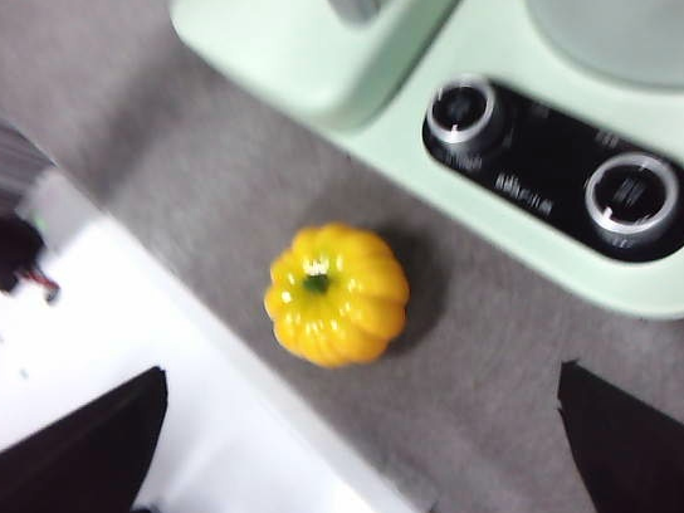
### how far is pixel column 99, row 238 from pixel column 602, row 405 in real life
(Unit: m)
around 0.447 m

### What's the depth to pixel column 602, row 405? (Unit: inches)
around 3.9 in

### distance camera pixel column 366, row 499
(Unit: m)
around 0.320 m

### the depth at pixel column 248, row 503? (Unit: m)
around 0.355 m

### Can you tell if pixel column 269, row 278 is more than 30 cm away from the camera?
yep

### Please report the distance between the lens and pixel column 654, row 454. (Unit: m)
around 0.086 m

